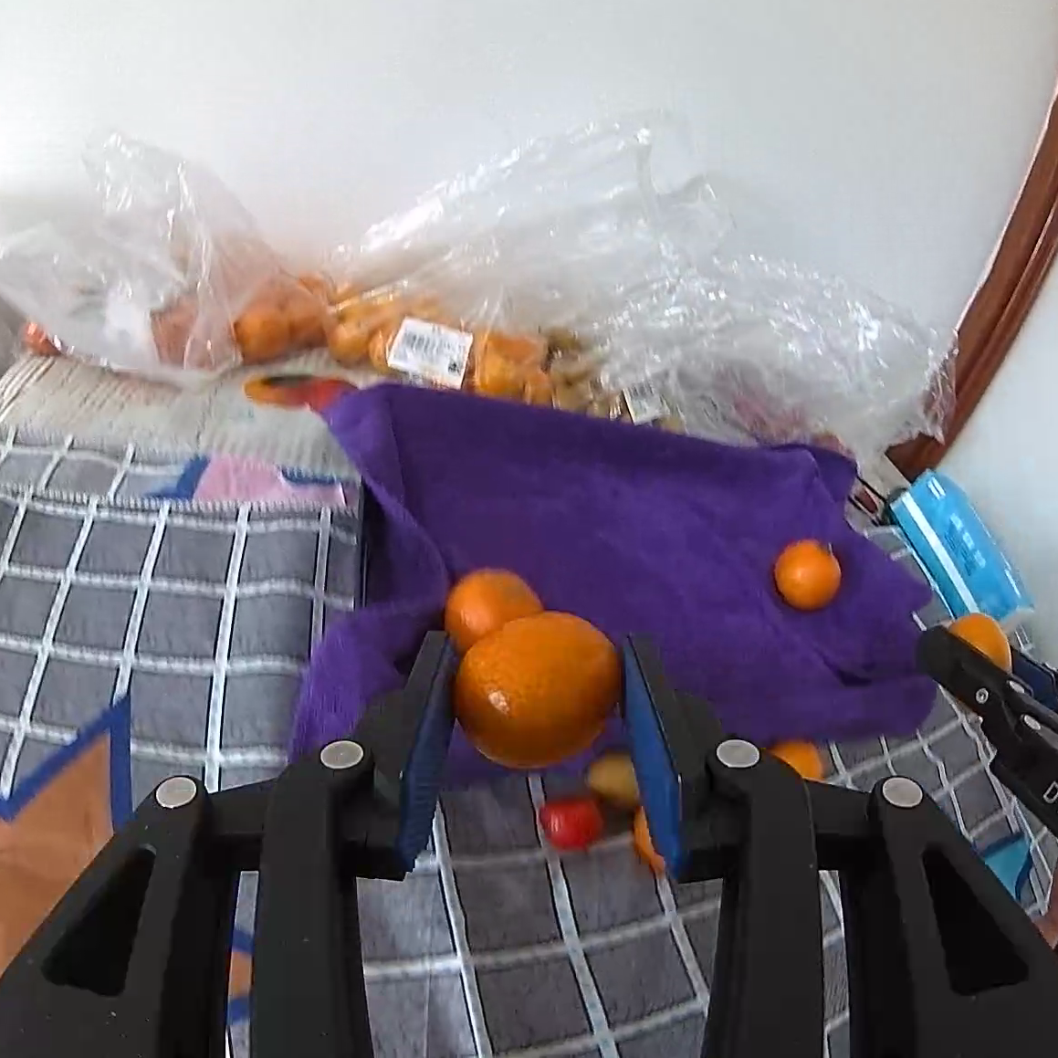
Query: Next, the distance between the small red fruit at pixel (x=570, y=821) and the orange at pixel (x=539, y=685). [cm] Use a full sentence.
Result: The segment joining the small red fruit at pixel (x=570, y=821) and the orange at pixel (x=539, y=685) has a length of 10.6 cm.
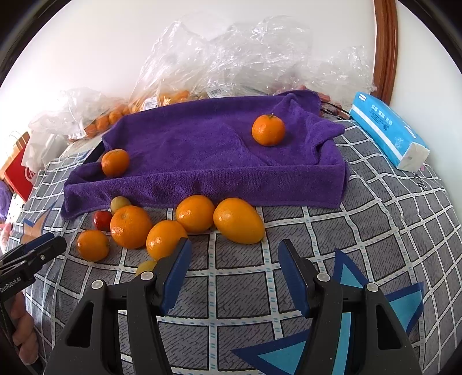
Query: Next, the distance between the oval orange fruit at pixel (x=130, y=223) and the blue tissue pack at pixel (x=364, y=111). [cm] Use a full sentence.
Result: The segment joining the oval orange fruit at pixel (x=130, y=223) and the blue tissue pack at pixel (x=364, y=111) has a length of 36.7 cm.
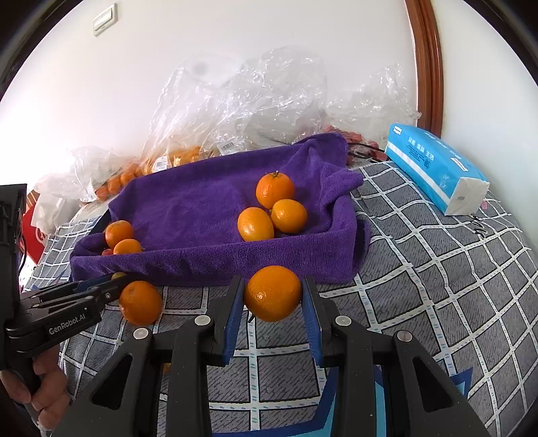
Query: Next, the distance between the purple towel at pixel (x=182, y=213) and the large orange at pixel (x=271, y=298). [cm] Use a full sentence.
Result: The segment joining the purple towel at pixel (x=182, y=213) and the large orange at pixel (x=271, y=298) has a length of 20.4 cm.
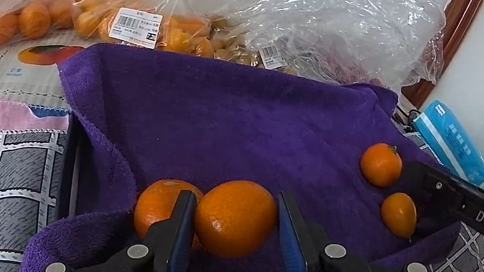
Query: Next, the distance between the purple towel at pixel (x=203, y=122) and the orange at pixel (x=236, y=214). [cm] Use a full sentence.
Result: The segment joining the purple towel at pixel (x=203, y=122) and the orange at pixel (x=236, y=214) has a length of 13.4 cm.
